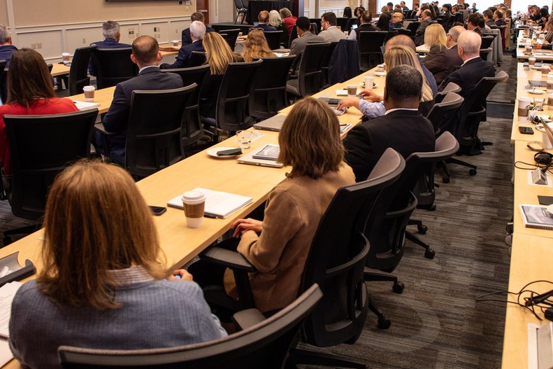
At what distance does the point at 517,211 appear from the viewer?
2.47m

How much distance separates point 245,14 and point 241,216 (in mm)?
11416

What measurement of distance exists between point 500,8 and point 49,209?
57.1 feet

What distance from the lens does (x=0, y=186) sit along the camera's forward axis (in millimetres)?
3666

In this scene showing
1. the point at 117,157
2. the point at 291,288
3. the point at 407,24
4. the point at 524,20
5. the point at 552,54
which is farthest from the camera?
the point at 524,20

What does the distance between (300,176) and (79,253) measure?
3.21 ft

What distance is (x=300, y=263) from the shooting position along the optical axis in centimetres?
202

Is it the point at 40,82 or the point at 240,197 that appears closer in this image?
the point at 240,197

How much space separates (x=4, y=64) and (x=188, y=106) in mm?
1577

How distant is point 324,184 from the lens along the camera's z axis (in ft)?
6.68

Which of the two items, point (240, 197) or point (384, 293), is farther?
point (384, 293)

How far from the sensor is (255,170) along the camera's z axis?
2873 millimetres

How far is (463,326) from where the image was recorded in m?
2.98

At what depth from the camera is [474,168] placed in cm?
537

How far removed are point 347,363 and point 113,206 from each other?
1.61m

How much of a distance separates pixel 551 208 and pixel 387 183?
967 mm

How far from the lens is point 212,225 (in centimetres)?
220

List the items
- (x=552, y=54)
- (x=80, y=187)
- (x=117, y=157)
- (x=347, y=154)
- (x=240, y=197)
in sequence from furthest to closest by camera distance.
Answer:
(x=552, y=54)
(x=117, y=157)
(x=347, y=154)
(x=240, y=197)
(x=80, y=187)

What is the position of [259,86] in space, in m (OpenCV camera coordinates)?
(-0.17, -0.95, 5.46)

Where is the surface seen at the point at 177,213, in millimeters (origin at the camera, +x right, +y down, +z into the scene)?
(-397, 114, 2323)

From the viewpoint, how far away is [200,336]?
1268mm

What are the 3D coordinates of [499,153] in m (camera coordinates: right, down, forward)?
(2.45, -0.34, 6.14)
